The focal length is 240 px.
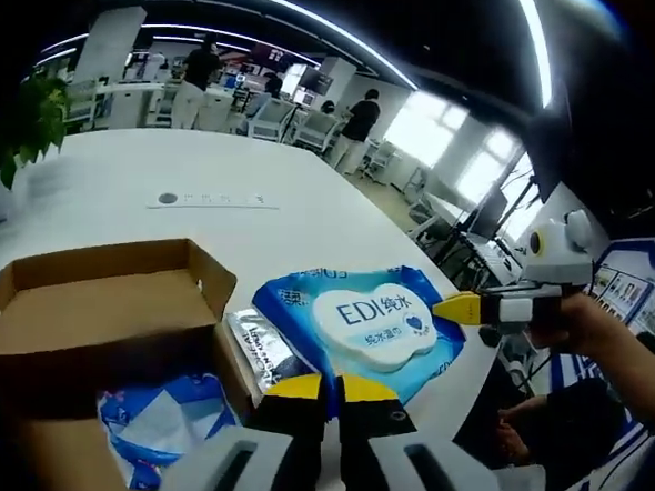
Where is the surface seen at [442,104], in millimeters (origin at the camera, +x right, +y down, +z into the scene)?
(2316, -2972, 3780)

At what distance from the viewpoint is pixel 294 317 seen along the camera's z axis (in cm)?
12.4

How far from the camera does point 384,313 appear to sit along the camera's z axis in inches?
6.10

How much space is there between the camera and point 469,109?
133.37 inches

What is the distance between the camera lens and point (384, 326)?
144 mm

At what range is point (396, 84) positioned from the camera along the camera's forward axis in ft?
14.368

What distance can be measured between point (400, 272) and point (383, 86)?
601.2cm

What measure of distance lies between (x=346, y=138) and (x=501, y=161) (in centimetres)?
278.6

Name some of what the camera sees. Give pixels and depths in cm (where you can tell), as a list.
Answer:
- blue wipes pack (359, 330): 13.3 cm
- blue packet (162, 419): 9.5 cm
- open cardboard box (97, 316)

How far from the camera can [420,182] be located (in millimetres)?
4181

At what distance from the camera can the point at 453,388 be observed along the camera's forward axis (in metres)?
0.310

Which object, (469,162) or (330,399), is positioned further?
(469,162)

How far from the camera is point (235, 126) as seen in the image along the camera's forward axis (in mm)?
2310

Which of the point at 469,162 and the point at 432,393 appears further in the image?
the point at 469,162

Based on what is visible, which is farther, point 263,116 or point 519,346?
point 263,116

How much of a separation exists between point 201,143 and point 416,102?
5.051 meters

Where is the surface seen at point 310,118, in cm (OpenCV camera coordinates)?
(-23.0, -165.6, 271.7)

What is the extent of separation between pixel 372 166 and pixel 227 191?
13.670 ft
